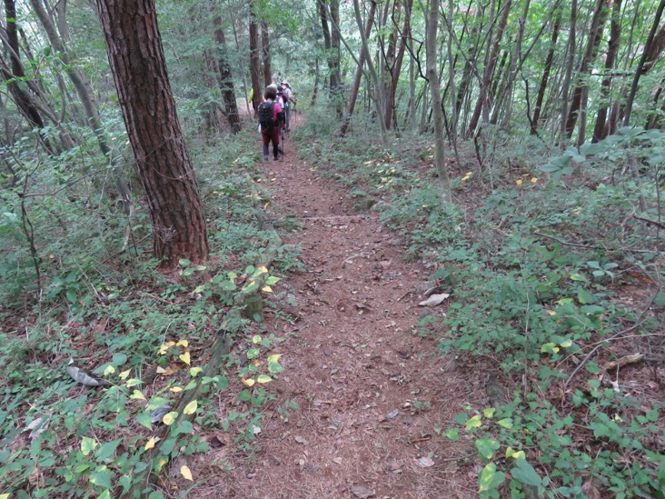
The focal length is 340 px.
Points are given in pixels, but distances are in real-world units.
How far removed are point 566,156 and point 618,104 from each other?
6.36m

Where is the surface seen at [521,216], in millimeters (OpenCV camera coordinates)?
(2474, -426, 4535)

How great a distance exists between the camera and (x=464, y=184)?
659 centimetres

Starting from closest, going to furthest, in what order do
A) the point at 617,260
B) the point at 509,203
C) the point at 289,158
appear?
1. the point at 617,260
2. the point at 509,203
3. the point at 289,158

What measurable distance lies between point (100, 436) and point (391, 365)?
2.50 meters

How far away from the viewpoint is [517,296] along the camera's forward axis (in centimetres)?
313

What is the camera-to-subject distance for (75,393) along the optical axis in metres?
2.79

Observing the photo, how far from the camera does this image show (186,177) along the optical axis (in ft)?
13.4

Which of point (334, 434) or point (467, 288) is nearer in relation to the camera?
point (334, 434)

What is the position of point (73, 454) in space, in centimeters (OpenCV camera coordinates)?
(-177, 139, 223)

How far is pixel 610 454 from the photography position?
2105 millimetres

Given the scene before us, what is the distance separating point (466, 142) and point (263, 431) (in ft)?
29.4

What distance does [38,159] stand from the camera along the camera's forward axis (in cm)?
419

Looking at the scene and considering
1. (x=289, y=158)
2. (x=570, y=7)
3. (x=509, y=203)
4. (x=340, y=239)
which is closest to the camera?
(x=509, y=203)

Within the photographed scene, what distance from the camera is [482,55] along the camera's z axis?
33.2 ft

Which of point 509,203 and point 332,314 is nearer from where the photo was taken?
point 332,314

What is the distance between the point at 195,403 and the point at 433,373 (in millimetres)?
2093

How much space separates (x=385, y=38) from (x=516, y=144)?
659 centimetres

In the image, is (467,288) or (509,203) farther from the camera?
(509,203)

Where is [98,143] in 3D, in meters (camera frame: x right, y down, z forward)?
(-3.41, -1.54, 4.83)

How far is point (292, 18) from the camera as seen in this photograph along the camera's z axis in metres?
12.1

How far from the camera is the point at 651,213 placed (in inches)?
145

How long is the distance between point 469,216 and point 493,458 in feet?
11.3
